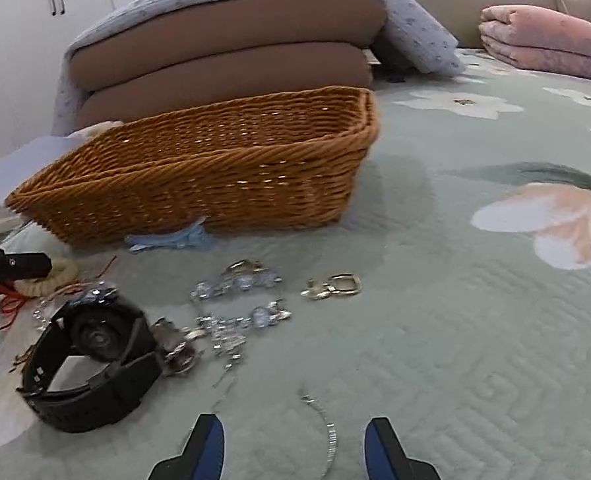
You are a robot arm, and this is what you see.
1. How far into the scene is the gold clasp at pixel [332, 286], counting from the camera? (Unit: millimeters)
It's roughly 207 millimeters from the lens.
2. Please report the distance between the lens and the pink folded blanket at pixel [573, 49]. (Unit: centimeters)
I'd say 96.3 centimeters.
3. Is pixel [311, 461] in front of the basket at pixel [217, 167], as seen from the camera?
Yes
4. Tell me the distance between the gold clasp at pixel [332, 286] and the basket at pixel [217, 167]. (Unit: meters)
Close to 0.091 meters.
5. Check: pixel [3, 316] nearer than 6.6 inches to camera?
No
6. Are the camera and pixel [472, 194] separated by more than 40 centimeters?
No
